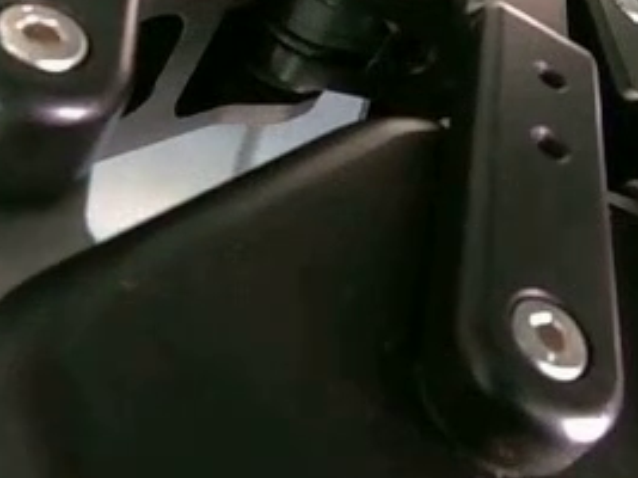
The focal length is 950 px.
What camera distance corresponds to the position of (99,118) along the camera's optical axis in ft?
0.255

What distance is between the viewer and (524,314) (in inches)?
2.83

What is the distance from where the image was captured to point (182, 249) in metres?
0.074

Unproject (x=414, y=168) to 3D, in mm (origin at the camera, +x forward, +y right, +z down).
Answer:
(91, 9, -7)

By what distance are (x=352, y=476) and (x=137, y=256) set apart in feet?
0.073

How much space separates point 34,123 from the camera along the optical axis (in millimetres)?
74

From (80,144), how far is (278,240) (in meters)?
0.018

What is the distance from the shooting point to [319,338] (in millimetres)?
72

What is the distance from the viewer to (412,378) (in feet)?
0.238

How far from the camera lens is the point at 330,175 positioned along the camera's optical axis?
8.7 cm

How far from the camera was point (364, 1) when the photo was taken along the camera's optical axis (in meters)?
0.115

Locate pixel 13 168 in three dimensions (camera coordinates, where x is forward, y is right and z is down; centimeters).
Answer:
(7.7, -2.4, -0.6)

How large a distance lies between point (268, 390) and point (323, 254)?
0.015 metres

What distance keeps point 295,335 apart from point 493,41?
0.147ft

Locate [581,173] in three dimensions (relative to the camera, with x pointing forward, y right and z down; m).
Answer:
(0.089, 0.025, -0.006)

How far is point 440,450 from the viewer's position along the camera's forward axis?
0.069m
